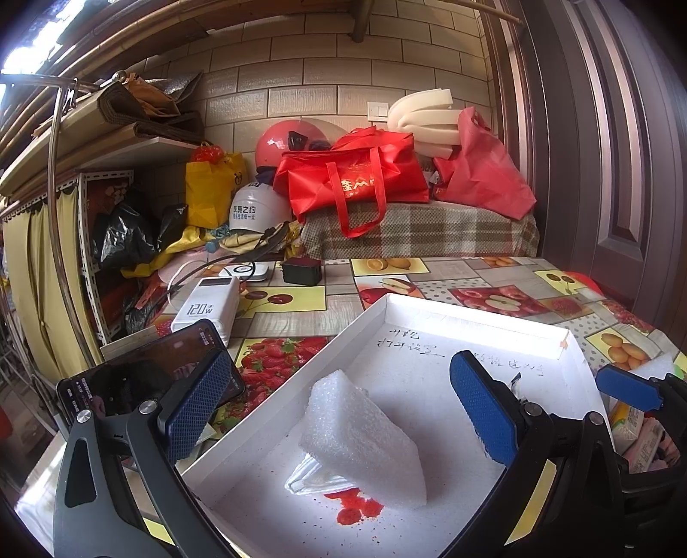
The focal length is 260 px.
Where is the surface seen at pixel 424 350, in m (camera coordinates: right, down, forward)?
(0.093, 0.077, 0.277)

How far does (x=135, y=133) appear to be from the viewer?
42.4 cm

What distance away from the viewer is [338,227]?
68.7 cm

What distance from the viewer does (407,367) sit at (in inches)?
9.91

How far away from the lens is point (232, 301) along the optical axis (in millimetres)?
348

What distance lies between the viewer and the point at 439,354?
269 millimetres

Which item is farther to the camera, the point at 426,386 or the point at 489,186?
the point at 489,186

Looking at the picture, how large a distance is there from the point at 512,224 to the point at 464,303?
43.8 cm

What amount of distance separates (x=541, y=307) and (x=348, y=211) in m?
0.50

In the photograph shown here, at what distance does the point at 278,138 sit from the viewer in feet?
2.32

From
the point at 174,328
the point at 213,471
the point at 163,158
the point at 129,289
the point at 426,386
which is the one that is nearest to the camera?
the point at 213,471

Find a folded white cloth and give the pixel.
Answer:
[309, 477]

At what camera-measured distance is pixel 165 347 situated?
172mm

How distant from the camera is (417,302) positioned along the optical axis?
0.32 m

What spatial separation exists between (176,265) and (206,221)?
0.568 ft

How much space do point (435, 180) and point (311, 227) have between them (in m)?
0.45

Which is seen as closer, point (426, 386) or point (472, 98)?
point (426, 386)

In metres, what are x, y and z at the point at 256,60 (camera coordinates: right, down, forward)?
(-0.342, -0.912, 0.767)
